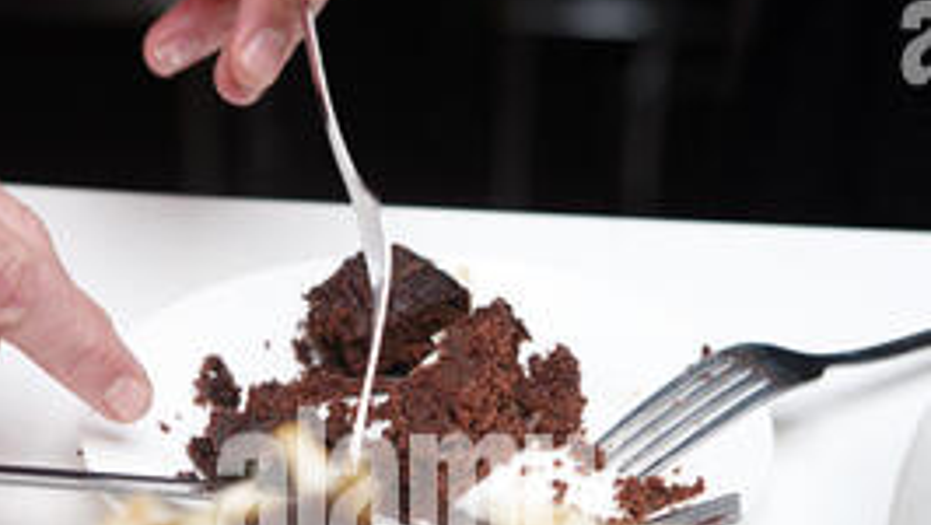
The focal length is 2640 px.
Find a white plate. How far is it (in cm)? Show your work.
Location: (537, 302)
Edges: (89, 428), (768, 414)
Apparent size = √((768 - 89)² + (428 - 414)²) = 679 px
True size ≈ 19.5 cm
Depth = focal length × true size / apparent size = 2640 × 19.5 / 679 = 75.8 cm
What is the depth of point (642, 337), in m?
0.76
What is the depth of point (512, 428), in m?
0.74
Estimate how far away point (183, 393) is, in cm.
73.4
